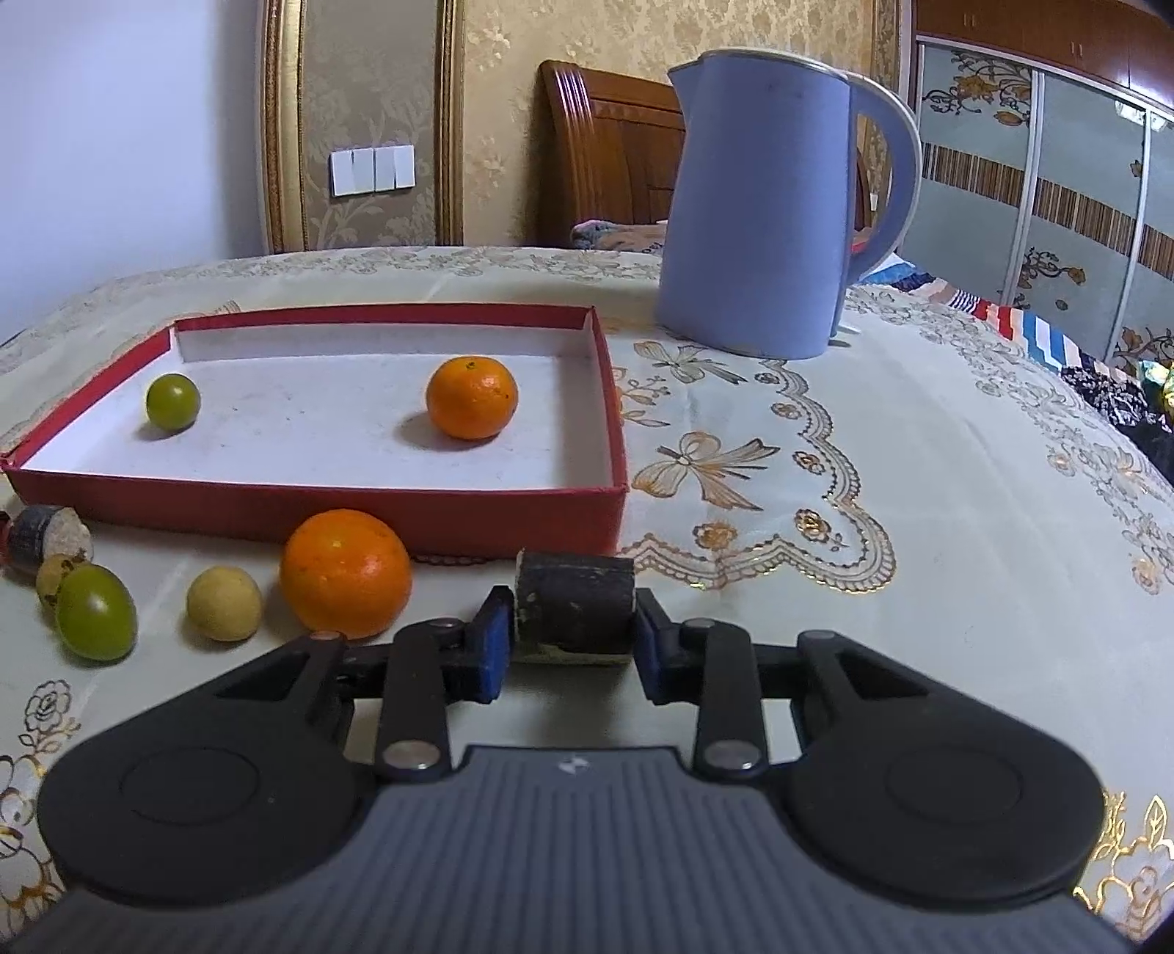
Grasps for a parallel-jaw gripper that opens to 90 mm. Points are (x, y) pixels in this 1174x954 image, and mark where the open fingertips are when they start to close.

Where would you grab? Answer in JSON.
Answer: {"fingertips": [[205, 665], [253, 571]]}

